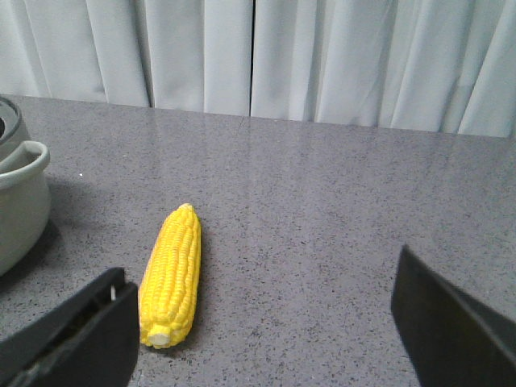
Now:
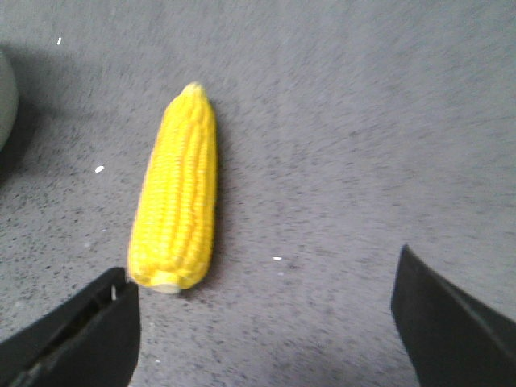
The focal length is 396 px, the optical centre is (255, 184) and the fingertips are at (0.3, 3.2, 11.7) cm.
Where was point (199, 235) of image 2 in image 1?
[187, 299]
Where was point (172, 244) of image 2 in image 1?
[168, 303]
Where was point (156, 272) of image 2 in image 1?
[153, 325]
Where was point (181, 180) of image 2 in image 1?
[176, 262]
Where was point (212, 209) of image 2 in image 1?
[196, 285]
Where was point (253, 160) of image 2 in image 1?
[228, 259]
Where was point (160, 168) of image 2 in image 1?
[160, 255]
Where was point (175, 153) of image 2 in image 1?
[172, 245]
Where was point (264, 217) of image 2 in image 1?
[235, 299]
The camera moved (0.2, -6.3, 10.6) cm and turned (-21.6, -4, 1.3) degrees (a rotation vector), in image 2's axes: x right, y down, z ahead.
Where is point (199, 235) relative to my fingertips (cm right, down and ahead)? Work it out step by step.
Match in image 1: (187, 299)
Lens distortion: small
Without the rotation = (187, 299) rotated by (21.6, 4, -1.3) degrees = (218, 147)
Disparity in y = 147 - 235 = -88 px
Pixels from centre = 147 - 184 = -37 px
Depth = (focal length * move down - pixels from centre * move ahead) / disparity = (396 * (-6.3) - (-37) * 10.6) / (-88) = (-2494.8 - (-392.2)) / (-88) = -2102.6 / (-88) = 23.9 cm
Right of the camera = (x - centre x) * depth / focal length = (199 - 255) * 23.9 / 396 = -3.4 cm
Down from the camera = (y - centre y) * depth / focal length = (235 - 184) * 23.9 / 396 = 3.1 cm
Offset = (right, down, depth) - fingertips = (-3.4, 3.1, 23.9) - (0.3, 3.2, 11.7) = (-3.7, -0.1, 12.2) cm
Between the fingers? no
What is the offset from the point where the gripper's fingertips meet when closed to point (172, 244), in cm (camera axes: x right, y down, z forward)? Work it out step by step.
Match in image 1: (168, 303)
Lens distortion: small
Without the rotation = (168, 303) rotated by (21.6, 4, -1.3) degrees = (201, 151)
Disparity in y = 151 - 244 = -93 px
Pixels from centre = 151 - 184 = -33 px
Depth = (focal length * move down - pixels from centre * move ahead) / disparity = (396 * (-6.3) - (-33) * 10.6) / (-93) = (-2494.8 - (-349.8)) / (-93) = -2145 / (-93) = 23.1 cm
Right of the camera = (x - centre x) * depth / focal length = (172 - 255) * 23.1 / 396 = -4.8 cm
Down from the camera = (y - centre y) * depth / focal length = (244 - 184) * 23.1 / 396 = 3.5 cm
Offset = (right, down, depth) - fingertips = (-4.8, 3.5, 23.1) - (0.3, 3.2, 11.7) = (-5.1, 0.3, 11.4) cm
Between the fingers? no
